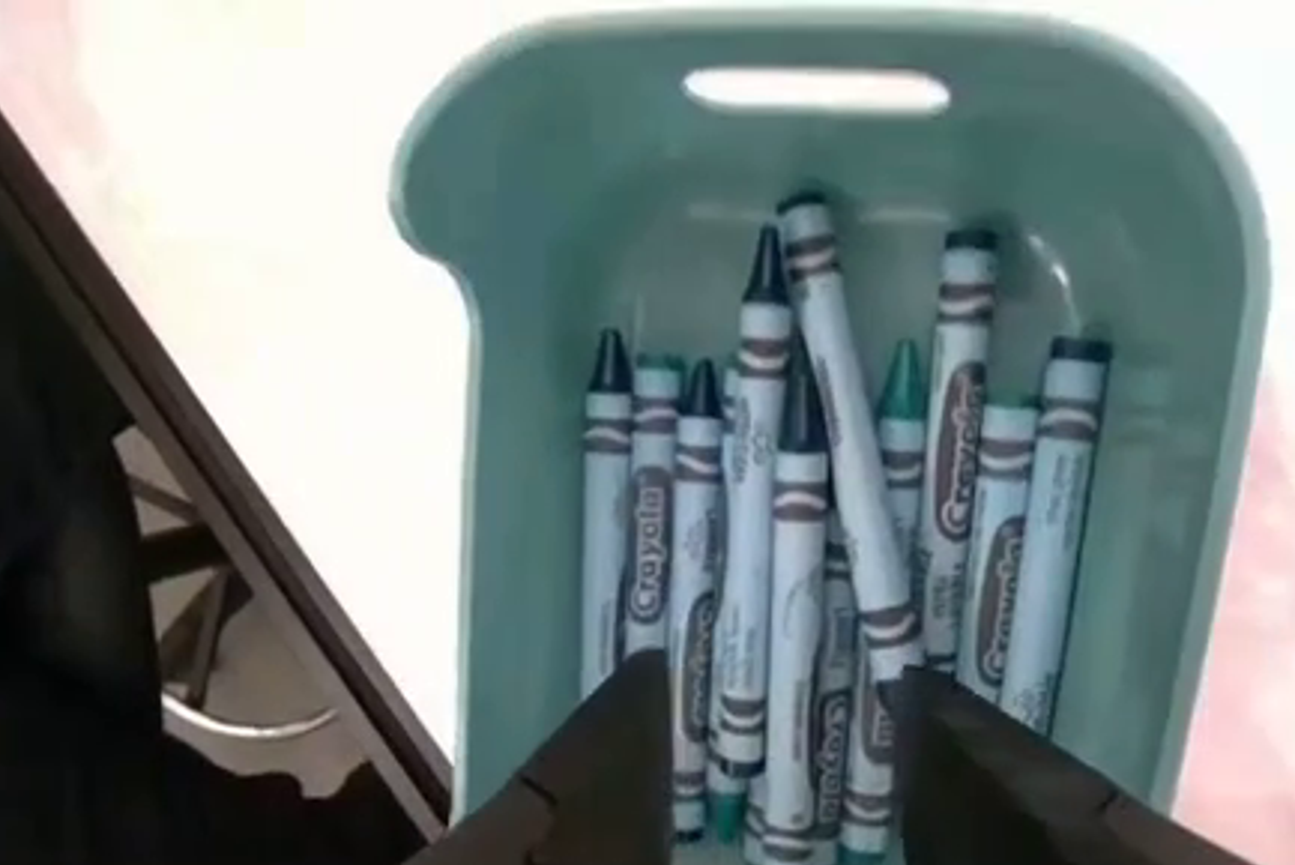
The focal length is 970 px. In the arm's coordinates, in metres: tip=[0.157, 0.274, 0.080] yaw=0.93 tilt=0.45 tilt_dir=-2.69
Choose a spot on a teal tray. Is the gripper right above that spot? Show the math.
Teal tray: pixel (590, 190)
Going straight down, the gripper lands at: (895, 611)
Offset right in the picture ≈ -0.047 m
Offset up in the picture ≈ 0.066 m
Picture right, in the arm's axes = (cos(yaw), sin(yaw)) = (cos(0.93), sin(0.93)) = (0.598, 0.802)
Picture up, in the arm's axes = (-sin(yaw), cos(yaw)) = (-0.802, 0.598)
Move = offset right × picture right + offset up × picture up = -0.047 × (0.598, 0.802) + 0.066 × (-0.802, 0.598) = (-0.081, 0.002) m
Goal = tip + move = (0.157, 0.274) + (-0.081, 0.002) = (0.076, 0.276) m
Length of the move = √((-0.081)² + 0.002²) = 0.081 m
Lined up (within 0.02 m)? 0.081 ≥ 0.02, so no
